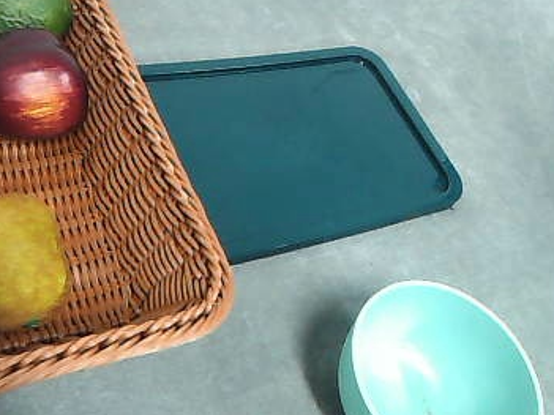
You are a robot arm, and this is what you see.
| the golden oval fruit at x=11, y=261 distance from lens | 32.7 centimeters |
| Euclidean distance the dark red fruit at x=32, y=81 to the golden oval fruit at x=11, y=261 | 11.2 centimeters |
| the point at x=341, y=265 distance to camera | 48.9 centimeters |
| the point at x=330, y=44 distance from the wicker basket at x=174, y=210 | 29.6 centimeters |
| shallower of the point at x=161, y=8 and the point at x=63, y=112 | The point at x=63, y=112 |
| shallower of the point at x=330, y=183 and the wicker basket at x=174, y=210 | The wicker basket at x=174, y=210 |
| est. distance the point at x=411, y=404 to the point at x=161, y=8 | 34.8 centimeters |
